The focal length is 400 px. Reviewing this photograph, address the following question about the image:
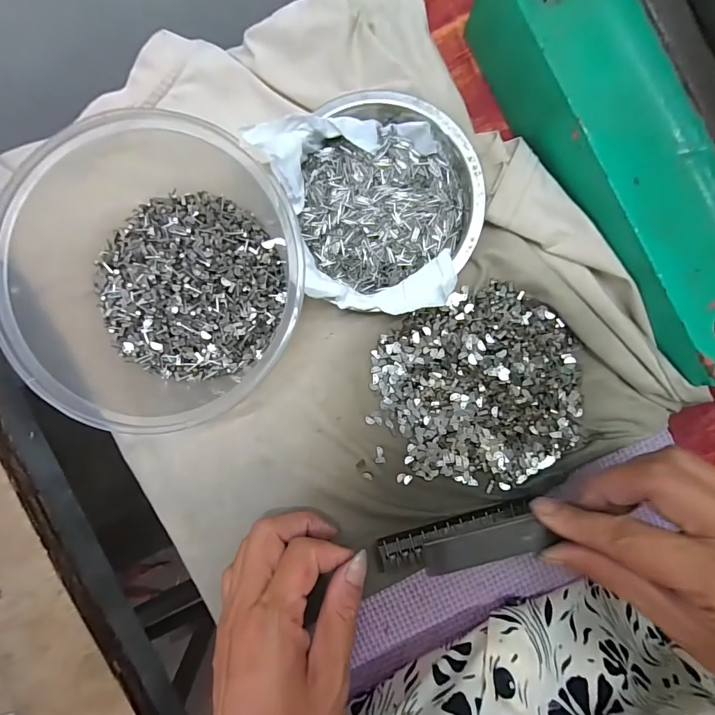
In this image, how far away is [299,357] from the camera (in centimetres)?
24.9

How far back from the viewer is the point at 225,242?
221 mm

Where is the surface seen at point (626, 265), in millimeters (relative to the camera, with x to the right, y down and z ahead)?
(148, -51, 221)

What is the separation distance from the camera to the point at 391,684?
0.230m

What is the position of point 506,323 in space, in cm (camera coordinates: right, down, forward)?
(8.9, -2.1, 23.9)

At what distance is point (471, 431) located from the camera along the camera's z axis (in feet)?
0.804

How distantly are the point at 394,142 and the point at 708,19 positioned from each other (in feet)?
0.512

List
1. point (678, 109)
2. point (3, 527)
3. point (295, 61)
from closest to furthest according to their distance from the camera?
point (678, 109) < point (3, 527) < point (295, 61)

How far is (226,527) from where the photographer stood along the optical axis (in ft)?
0.816

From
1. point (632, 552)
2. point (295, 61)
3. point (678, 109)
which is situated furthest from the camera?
point (295, 61)

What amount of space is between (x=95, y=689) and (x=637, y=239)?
1.254 ft

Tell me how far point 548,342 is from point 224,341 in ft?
0.639

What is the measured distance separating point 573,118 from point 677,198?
0.218 ft

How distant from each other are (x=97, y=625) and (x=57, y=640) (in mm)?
19

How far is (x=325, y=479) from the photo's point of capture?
24.9 cm

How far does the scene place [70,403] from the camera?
0.597 feet

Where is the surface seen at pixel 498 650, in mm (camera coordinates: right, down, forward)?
(74, 153, 209)

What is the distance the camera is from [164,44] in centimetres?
24.0

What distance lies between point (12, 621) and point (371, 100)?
353 millimetres

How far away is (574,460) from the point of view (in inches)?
9.66

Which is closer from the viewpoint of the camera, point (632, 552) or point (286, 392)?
point (632, 552)

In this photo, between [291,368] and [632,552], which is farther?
[291,368]
